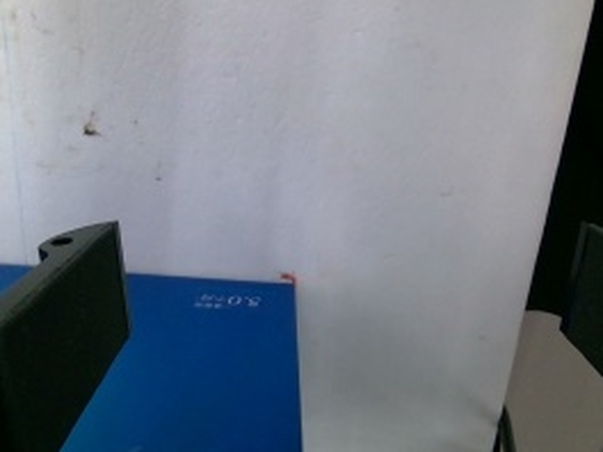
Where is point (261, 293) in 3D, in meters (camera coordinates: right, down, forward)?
(-0.022, 0.038, 0.277)

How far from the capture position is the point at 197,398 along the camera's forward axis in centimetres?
18.4

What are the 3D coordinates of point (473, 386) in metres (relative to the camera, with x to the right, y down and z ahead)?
(0.112, 0.105, 0.321)

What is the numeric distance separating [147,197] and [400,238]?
146 millimetres

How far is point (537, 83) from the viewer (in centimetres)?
26.7

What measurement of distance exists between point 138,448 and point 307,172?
0.543 ft

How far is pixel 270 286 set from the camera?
287 mm

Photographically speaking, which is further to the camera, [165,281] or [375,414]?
[375,414]

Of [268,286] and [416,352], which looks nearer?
[268,286]

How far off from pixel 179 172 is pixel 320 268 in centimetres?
9.7

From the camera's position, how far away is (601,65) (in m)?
0.366

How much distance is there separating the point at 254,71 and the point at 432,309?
0.174 meters

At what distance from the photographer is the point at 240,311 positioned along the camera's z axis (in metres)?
0.253

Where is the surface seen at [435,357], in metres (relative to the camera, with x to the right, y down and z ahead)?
(0.085, 0.083, 0.313)

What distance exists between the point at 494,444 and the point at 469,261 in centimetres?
13.8

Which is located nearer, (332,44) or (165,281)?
(332,44)

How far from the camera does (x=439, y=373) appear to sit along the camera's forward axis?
316 mm

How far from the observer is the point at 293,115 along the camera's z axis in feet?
0.875

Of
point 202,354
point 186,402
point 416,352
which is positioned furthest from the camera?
point 416,352

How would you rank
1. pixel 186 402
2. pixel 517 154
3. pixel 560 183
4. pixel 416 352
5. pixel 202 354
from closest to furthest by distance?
pixel 186 402 < pixel 202 354 < pixel 517 154 < pixel 416 352 < pixel 560 183

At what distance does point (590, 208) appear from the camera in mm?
391

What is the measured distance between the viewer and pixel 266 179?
0.905 ft

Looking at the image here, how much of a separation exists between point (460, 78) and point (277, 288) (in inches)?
6.00
